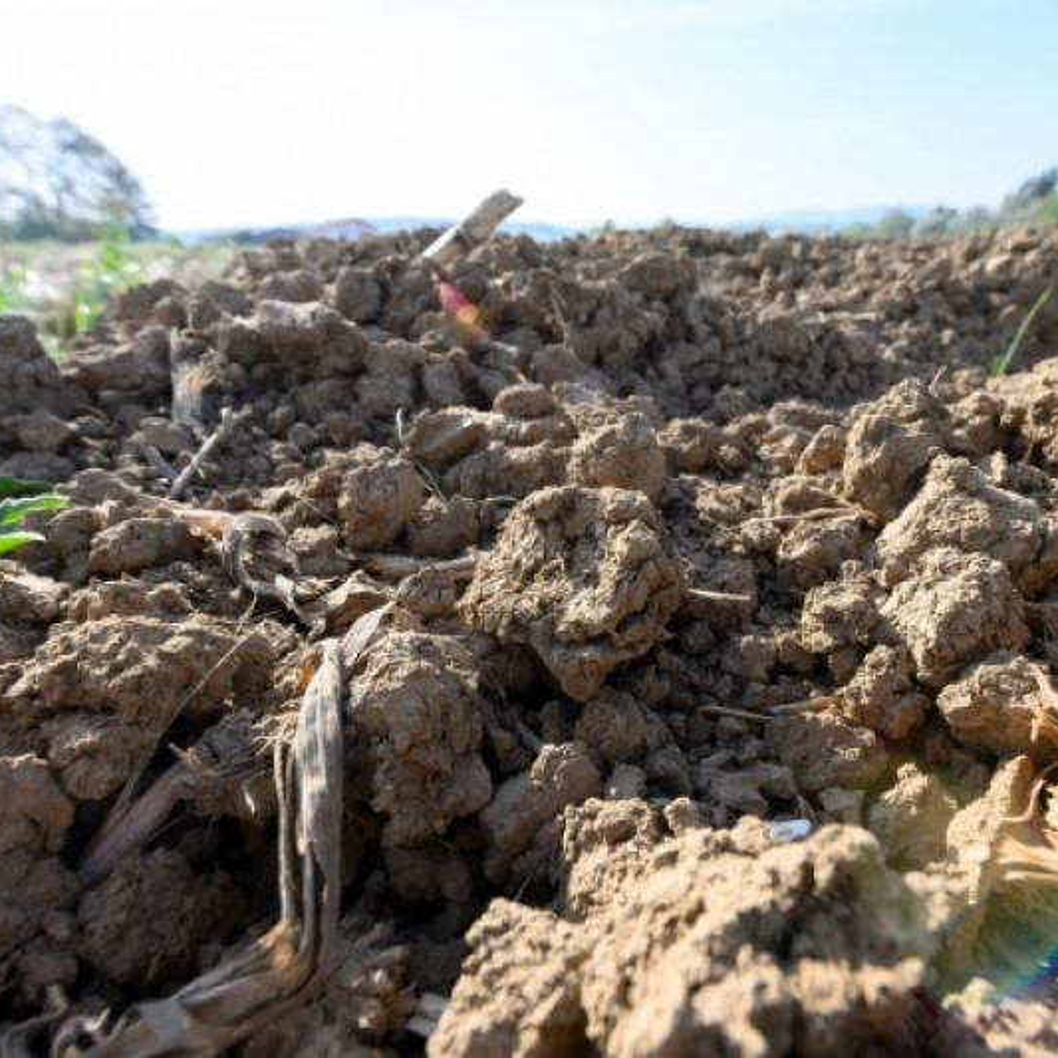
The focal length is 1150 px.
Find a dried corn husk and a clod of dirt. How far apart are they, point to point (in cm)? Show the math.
Dried corn husk: at (302, 890), depth ~ 34.7 cm
Clod of dirt: at (122, 691), depth ~ 38.0 cm
Gap across the image ~ 8.9 cm
Depth gap = 38.0 - 34.7 = 3.3 cm
Straight-line distance = sqrt(gap across the image**2 + depth gap**2) = sqrt(8.9**2 + 3.3**2) = 9.5 cm
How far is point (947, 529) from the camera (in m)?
0.43
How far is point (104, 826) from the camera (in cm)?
37.4
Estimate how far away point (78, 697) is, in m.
0.38
